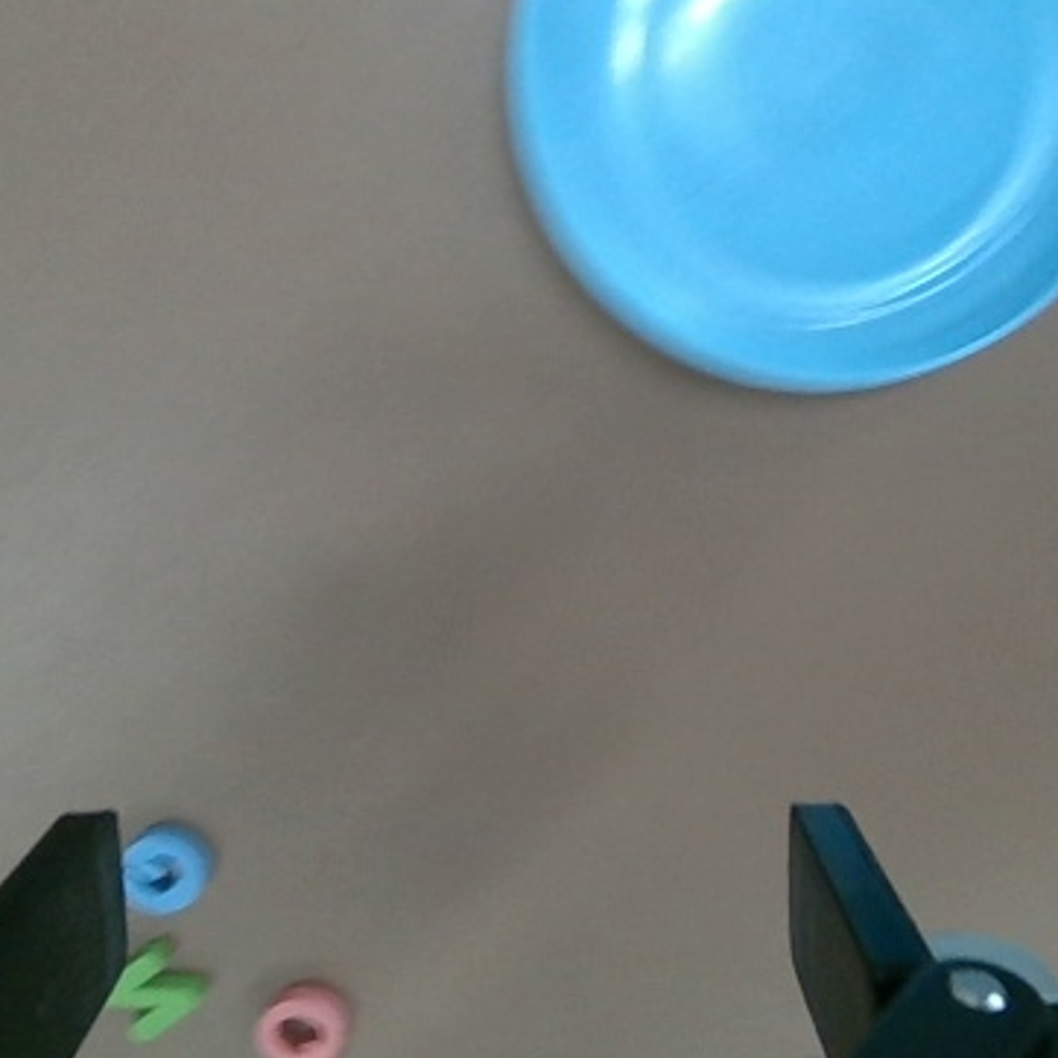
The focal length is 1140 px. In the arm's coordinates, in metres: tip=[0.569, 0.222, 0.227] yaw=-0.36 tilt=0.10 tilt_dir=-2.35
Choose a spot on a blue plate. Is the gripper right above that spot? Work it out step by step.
Blue plate: pixel (851, 48)
Where the gripper would land: (519, 449)
Offset right in the image ≈ 0.107 m
Offset up in the image ≈ 0.130 m
Image right, in the arm's axes = (cos(yaw), sin(yaw)) = (cos(-0.36), sin(-0.36)) = (0.936, -0.352)
Image up, in the arm's axes = (-sin(yaw), cos(yaw)) = (0.352, 0.936)
Move = offset right × image right + offset up × image up = 0.107 × (0.936, -0.352) + 0.130 × (0.352, 0.936) = (0.146, 0.084) m
Target = tip + move = (0.569, 0.222) + (0.146, 0.084) = (0.715, 0.306) m
Length of the move = √(0.146² + 0.084²) = 0.168 m
Lined up (within 0.02 m)? 0.168 ≥ 0.02, so no
